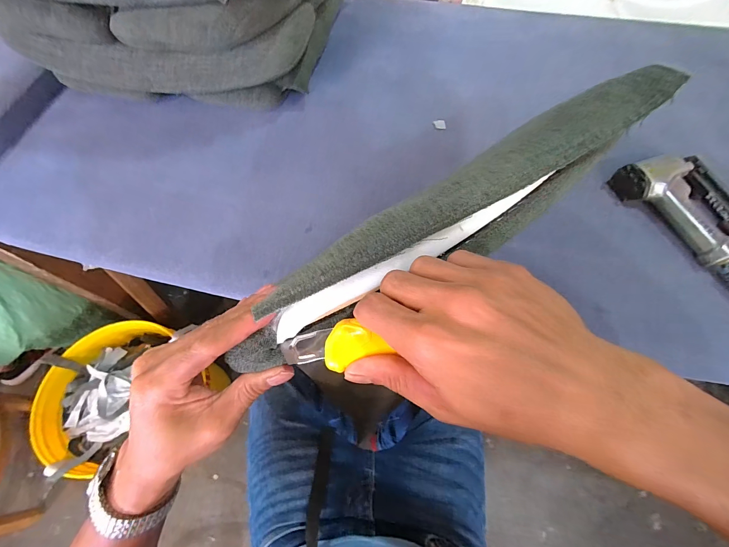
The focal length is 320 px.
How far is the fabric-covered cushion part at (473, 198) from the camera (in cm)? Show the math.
Edges: (225, 361), (690, 75)
Physical size ≈ 40.6 cm
Apparent size = √((690 - 225)² + (361 - 75)²) = 546 px
Distance = focal length · physical size / apparent size = 320 · 40.6 / 546 = 23.8 cm
